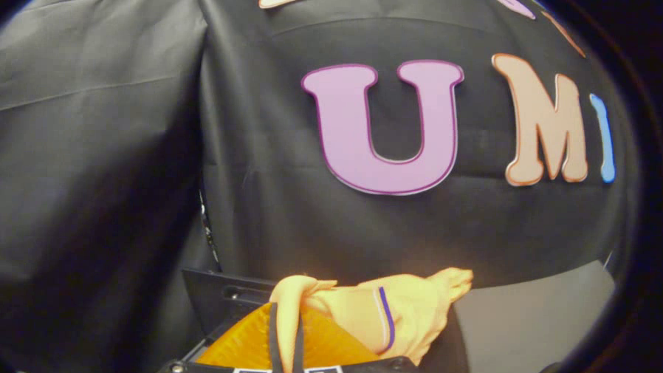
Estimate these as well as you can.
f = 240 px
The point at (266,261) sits 52.6 centimetres from the camera.
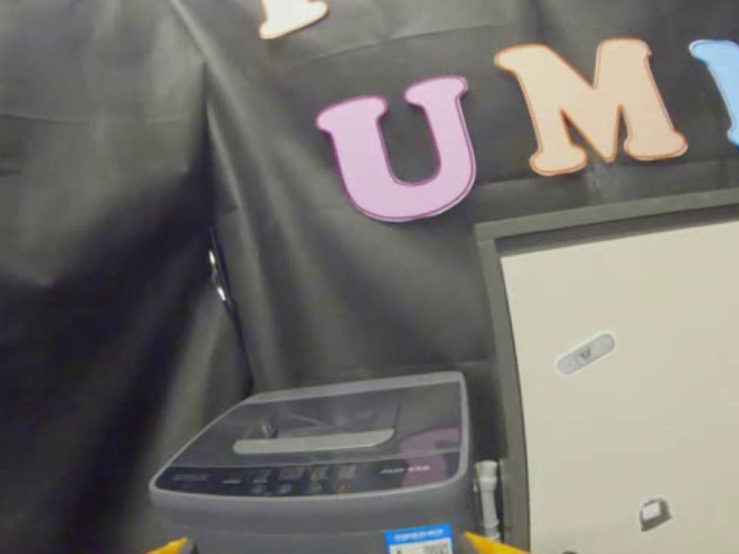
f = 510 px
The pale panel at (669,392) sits 39.8 centimetres from the camera.
